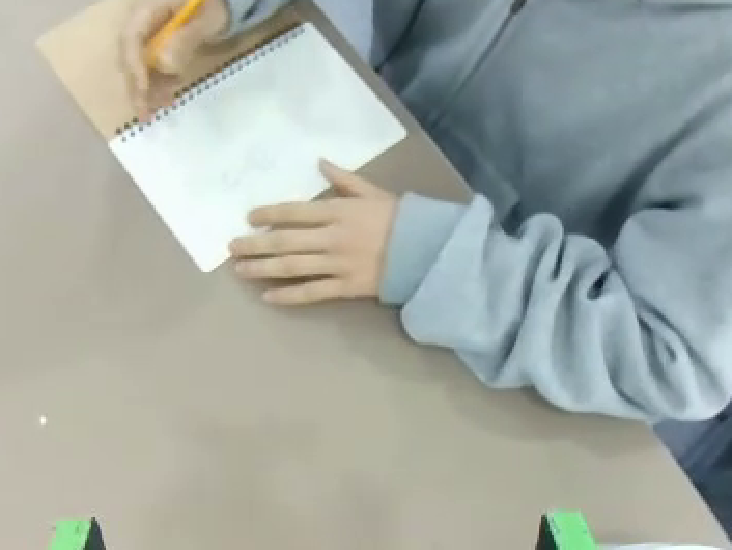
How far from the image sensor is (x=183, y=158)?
1.975 feet

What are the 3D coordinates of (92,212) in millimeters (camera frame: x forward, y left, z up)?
(578, 219, 53)

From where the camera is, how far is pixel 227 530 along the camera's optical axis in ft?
1.694

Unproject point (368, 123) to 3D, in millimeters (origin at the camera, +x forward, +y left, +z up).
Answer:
(636, -1, 129)

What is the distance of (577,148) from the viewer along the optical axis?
597mm

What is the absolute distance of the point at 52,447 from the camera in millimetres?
517

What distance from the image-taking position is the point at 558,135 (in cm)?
60.4

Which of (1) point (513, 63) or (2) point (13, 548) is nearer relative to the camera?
(2) point (13, 548)

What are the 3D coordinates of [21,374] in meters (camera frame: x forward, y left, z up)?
(0.530, 0.263, -0.071)

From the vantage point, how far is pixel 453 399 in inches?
22.42

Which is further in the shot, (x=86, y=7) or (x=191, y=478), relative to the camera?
(x=86, y=7)

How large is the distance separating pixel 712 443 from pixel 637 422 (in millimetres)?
1125

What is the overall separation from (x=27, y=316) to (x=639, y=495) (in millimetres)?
507

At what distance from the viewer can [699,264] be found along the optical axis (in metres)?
0.511

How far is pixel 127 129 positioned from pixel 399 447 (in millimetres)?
340

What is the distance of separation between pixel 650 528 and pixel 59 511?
0.463m

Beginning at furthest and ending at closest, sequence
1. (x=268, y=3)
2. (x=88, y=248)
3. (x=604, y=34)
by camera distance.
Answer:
(x=268, y=3) → (x=88, y=248) → (x=604, y=34)

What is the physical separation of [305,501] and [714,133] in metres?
0.394

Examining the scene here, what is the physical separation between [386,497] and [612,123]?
33.2 cm

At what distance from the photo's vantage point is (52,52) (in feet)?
2.033

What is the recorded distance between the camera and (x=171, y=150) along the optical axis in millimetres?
603

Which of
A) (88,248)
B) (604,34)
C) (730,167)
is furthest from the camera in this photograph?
(88,248)
